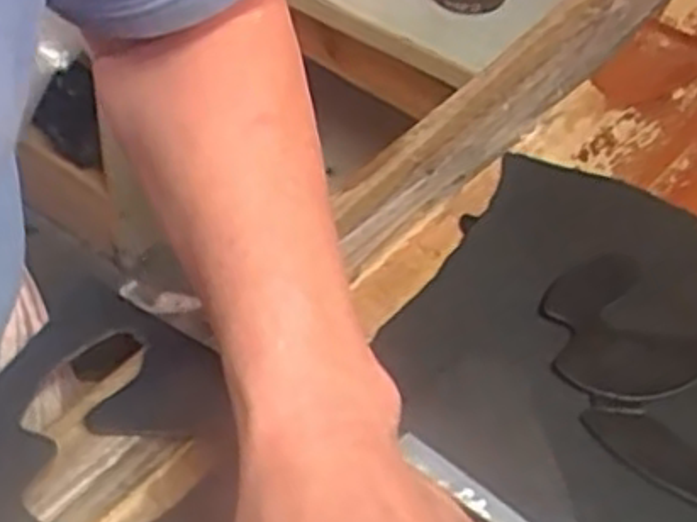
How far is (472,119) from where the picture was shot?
0.526 meters

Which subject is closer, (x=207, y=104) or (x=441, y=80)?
(x=207, y=104)

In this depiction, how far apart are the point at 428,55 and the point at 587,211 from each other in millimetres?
435

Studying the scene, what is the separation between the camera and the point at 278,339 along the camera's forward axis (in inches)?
13.27

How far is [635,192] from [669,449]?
15.8 centimetres

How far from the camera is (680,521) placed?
1.296 ft

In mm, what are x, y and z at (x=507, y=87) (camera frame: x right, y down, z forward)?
(88, -96, 543)

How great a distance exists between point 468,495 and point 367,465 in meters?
0.063

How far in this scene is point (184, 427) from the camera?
395 mm

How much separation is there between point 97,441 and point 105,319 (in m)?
0.055

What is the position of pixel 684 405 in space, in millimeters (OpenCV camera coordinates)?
(143, 61, 426)

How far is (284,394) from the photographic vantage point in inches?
12.94

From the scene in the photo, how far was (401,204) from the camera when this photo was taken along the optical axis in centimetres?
47.9

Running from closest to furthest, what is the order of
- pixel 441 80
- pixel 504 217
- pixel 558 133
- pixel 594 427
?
pixel 594 427 → pixel 504 217 → pixel 558 133 → pixel 441 80

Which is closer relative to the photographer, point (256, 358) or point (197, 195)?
point (256, 358)

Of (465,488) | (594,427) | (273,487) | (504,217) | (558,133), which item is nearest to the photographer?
(273,487)

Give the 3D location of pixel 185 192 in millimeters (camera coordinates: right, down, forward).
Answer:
(-62, -26, 378)

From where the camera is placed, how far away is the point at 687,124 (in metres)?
0.567

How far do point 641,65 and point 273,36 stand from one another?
0.298 meters

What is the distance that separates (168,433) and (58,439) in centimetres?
4.2

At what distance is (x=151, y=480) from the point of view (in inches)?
15.72

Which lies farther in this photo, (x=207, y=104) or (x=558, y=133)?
(x=558, y=133)

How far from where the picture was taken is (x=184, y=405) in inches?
15.66
